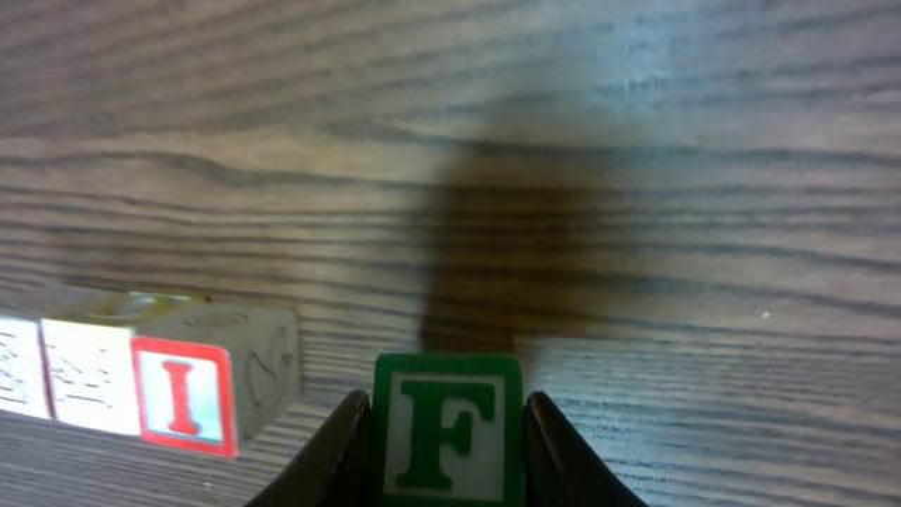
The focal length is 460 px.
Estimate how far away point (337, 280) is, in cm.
13.1
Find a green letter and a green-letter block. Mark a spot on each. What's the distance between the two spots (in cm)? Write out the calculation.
Green letter: pixel (424, 476), depth ≈ 8.5 cm
Green-letter block: pixel (448, 396), depth ≈ 9.0 cm
Offset in the image plane ≈ 1.4 cm
Depth offset = 9.0 - 8.5 = 0.5 cm
Straight-line distance = √(offset in the image plane² + depth offset²) = √(1.4² + 0.5²) = 1.5 cm
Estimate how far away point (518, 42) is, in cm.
10.8
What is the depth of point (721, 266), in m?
0.107
